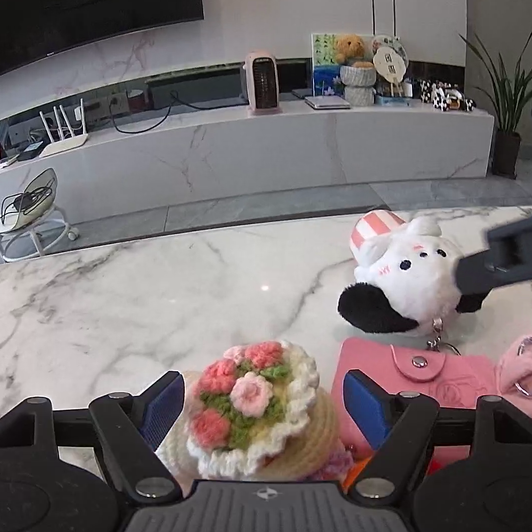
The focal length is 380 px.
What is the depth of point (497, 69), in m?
1.35
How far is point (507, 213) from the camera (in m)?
0.40
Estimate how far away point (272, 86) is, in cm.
116.6
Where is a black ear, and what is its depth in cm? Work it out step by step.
Location: (363, 305)
Edges: (345, 288), (394, 332)
Span in pixels = sqrt((394 - 345)**2 + (332 - 288)**2) = 66 px
Real span ~ 4.4 cm
Distance from the camera = focal length * real span / span in pixels = 380 * 4.4 / 66 = 25.3 cm
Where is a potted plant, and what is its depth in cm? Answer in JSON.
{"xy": [511, 95], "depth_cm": 128.1}
